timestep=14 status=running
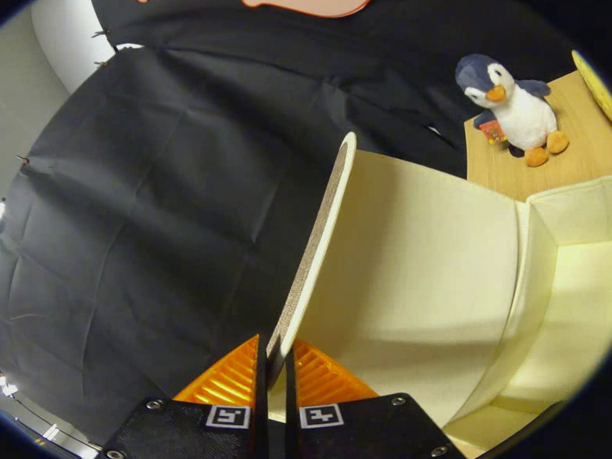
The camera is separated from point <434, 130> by 80.3 cm.
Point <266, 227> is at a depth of 74.5 cm.
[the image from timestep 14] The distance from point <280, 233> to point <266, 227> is 4.3 cm.
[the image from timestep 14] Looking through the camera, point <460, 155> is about 83.9 cm away.
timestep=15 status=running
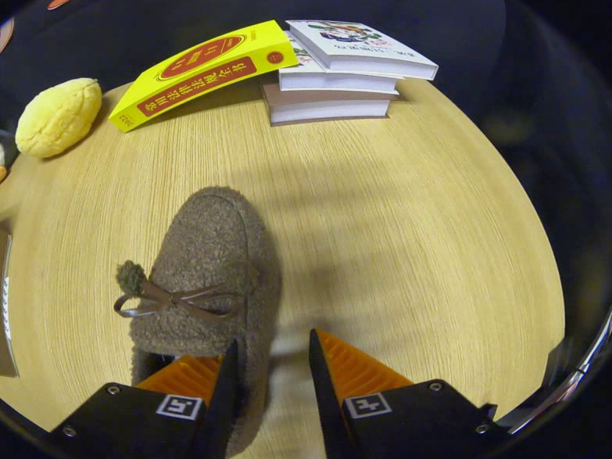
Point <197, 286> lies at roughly 13.0 cm from the camera.
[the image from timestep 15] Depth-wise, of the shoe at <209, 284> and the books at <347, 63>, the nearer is the shoe.
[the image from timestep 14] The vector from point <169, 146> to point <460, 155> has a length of 106.6 cm.
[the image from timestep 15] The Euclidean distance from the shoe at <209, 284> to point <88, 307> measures 17.5 cm.
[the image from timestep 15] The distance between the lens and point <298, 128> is 28.3 cm.
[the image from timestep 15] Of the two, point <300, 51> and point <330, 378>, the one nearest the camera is point <330, 378>.
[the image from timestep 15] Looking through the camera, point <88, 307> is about 17.6 cm away.
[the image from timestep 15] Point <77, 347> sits 15.3 cm from the camera.
